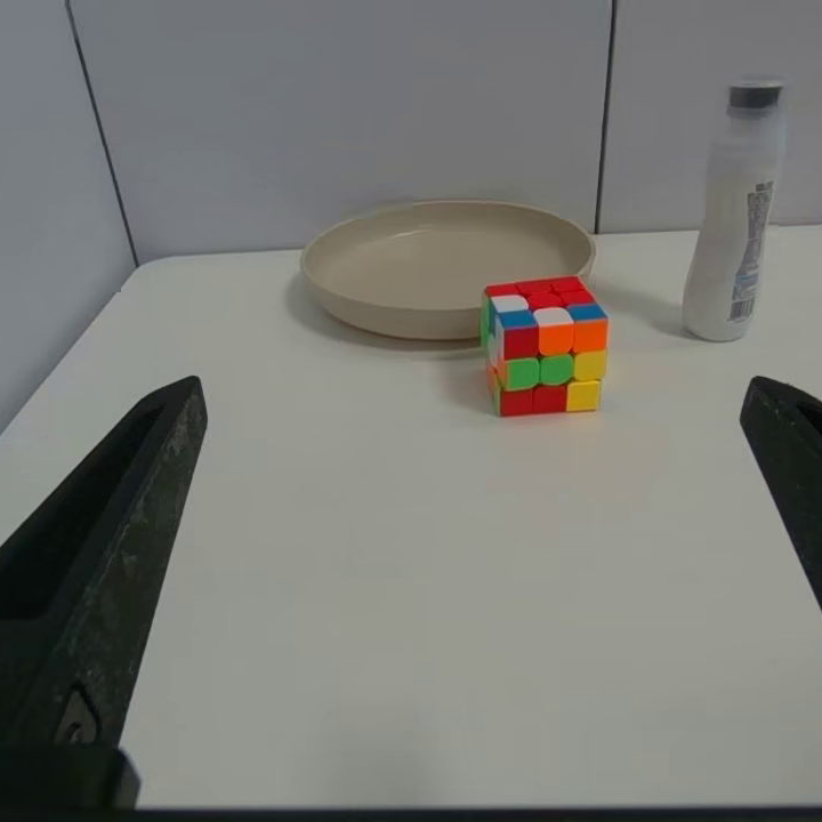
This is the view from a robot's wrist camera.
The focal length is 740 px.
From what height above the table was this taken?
Approximately 233 mm.
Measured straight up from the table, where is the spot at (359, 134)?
Approximately 91 mm.
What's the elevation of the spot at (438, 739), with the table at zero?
Approximately 0 mm.
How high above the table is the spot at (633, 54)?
Approximately 138 mm.
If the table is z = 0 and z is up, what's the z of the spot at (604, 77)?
Approximately 123 mm.
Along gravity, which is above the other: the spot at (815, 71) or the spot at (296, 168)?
The spot at (815, 71).
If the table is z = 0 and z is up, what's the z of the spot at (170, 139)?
Approximately 97 mm.
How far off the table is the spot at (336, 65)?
Approximately 143 mm.
